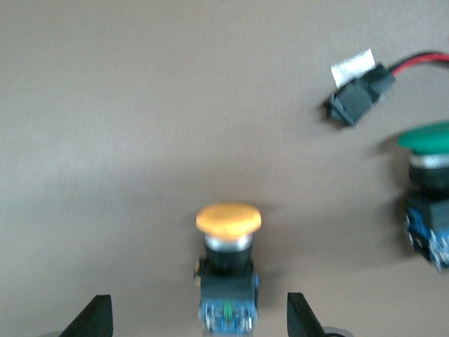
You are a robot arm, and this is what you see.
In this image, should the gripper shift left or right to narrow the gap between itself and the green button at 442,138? right
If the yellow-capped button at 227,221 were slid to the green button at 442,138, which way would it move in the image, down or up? up
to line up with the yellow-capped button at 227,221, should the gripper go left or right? right
